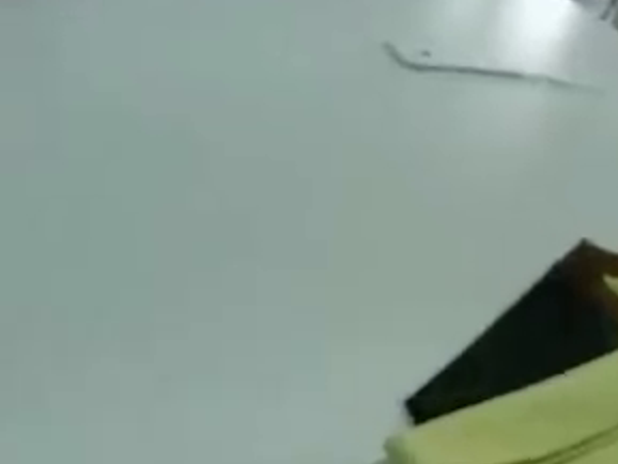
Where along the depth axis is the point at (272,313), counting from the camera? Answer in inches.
6.9 inches
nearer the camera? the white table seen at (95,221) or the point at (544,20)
The white table seen at (95,221)
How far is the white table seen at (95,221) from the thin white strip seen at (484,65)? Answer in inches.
14.4 inches
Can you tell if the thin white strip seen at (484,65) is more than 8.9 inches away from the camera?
Yes
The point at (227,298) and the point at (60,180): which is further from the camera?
The point at (60,180)
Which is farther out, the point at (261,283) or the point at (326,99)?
The point at (326,99)
